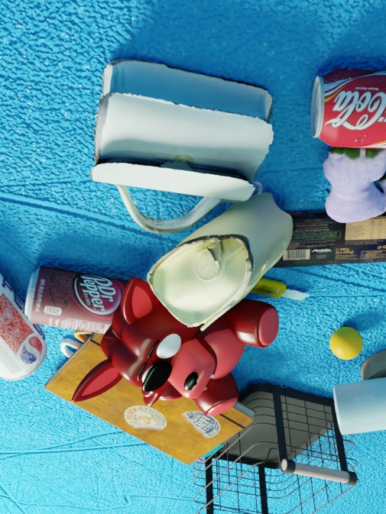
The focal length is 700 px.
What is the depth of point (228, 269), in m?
0.63
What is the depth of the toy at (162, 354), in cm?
75.6
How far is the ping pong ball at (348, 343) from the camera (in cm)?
86.0
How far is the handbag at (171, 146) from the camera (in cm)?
63.2
